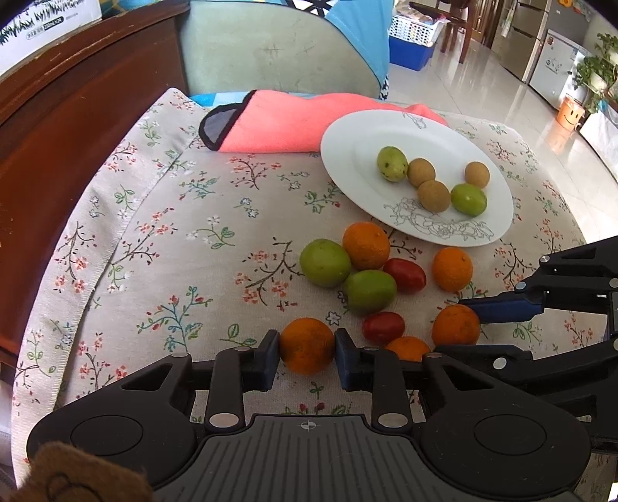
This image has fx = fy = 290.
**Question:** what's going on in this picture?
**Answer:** a black gripper is over a covered table with small orange, red and green fruits on it, next to a white plate holding some green and brown ones and a coral pink cloth.

**Question:** Tell me the distance from the viewpoint to the orange at (307, 345).
**Answer:** About 13.6 centimetres from the camera.

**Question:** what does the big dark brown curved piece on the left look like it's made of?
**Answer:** polished wood

**Question:** what is distance of the spot at pixel (445, 167) to the camera
**Answer:** Estimated at 27.4 centimetres.

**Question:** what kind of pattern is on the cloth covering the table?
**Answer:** it has little flowers and leafy sprigs scattered all over it.

**Question:** Compared with the spot at pixel (481, 341), is the spot at pixel (368, 374) closer to the camera? Return a boolean.
**Answer:** true

**Question:** Tell me whether the pink cloth at (286, 128) is closer to the camera than the spot at pixel (112, 264). Return a boolean.
**Answer:** false

